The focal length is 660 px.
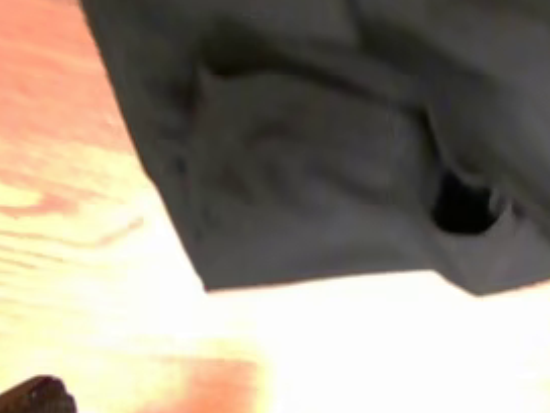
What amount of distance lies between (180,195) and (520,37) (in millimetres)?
154

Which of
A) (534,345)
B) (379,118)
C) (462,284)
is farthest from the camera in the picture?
(534,345)

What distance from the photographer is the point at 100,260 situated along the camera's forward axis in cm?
31.5

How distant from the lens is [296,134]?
26.8cm

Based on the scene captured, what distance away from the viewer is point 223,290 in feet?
1.032

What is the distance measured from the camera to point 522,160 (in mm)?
264

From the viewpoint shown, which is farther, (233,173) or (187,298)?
(187,298)

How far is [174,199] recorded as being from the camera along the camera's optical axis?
29.1cm

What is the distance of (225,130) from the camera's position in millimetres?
271

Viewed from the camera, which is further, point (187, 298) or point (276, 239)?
point (187, 298)

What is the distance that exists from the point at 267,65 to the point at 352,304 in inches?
4.73

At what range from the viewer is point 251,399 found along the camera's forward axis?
0.346 meters

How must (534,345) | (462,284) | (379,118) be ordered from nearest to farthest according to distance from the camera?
(379,118)
(462,284)
(534,345)

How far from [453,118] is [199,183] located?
109 mm

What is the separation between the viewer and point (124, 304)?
326 millimetres

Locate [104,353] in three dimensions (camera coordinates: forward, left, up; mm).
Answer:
(342, 81, -71)

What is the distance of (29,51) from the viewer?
0.272 meters

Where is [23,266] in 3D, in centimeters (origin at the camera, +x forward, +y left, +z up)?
(32.2, 11.2, -2.7)

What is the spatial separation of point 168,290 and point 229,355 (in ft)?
0.149

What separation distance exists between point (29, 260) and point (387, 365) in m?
0.174

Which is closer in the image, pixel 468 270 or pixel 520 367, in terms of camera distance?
pixel 468 270

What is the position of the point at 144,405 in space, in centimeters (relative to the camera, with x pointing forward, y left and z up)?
(35.5, 6.5, -10.2)

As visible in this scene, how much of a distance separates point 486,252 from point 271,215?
9.2 cm
